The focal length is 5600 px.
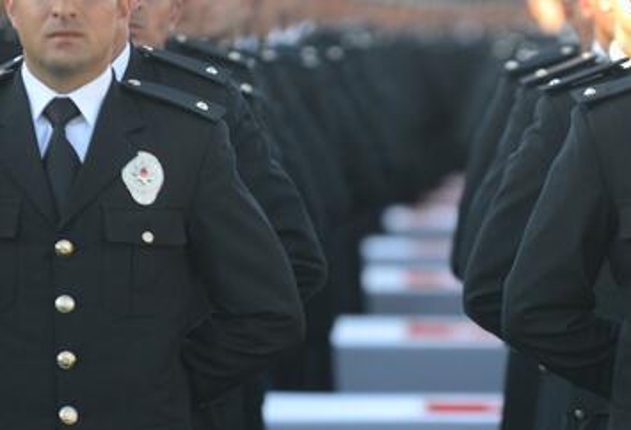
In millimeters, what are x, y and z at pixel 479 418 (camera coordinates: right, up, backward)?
(574, -715, -19657)

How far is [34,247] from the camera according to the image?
10490mm

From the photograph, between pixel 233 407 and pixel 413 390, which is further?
pixel 413 390

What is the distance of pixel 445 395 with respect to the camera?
2402 cm

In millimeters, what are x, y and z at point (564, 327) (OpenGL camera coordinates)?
(481, -218, -10818)

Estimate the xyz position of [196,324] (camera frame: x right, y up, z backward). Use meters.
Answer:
(-0.24, -0.22, -11.45)

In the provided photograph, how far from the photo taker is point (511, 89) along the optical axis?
1962 centimetres

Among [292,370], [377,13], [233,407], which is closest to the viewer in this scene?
[233,407]

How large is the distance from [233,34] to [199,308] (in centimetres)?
1022

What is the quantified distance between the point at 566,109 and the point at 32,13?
8.64 ft

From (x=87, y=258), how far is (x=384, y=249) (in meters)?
28.4

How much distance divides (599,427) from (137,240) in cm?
177

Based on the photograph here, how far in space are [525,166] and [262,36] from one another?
12.8 metres

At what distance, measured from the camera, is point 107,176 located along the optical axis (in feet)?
34.7

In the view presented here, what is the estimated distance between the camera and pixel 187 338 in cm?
1084

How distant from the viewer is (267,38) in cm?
2612

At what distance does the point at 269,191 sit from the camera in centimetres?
1305

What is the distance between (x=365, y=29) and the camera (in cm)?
5412

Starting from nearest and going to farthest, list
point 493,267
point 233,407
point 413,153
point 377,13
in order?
point 493,267 < point 233,407 < point 413,153 < point 377,13

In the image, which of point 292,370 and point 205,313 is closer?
point 205,313

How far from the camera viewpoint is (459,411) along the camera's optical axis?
2005cm

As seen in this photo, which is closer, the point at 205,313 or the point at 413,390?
the point at 205,313

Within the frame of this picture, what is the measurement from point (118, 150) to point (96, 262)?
0.86ft
